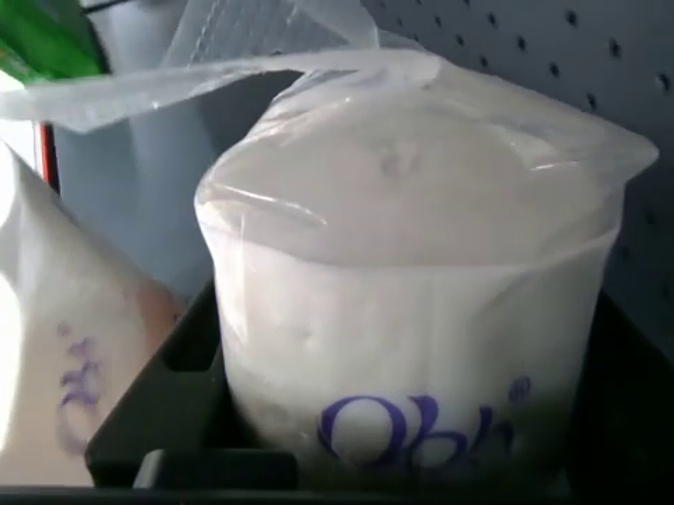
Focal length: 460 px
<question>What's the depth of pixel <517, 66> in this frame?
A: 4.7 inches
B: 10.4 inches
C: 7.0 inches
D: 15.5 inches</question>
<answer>B: 10.4 inches</answer>
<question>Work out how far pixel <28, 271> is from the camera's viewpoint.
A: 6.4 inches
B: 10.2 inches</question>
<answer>A: 6.4 inches</answer>
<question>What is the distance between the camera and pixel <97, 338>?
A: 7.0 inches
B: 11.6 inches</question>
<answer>A: 7.0 inches</answer>
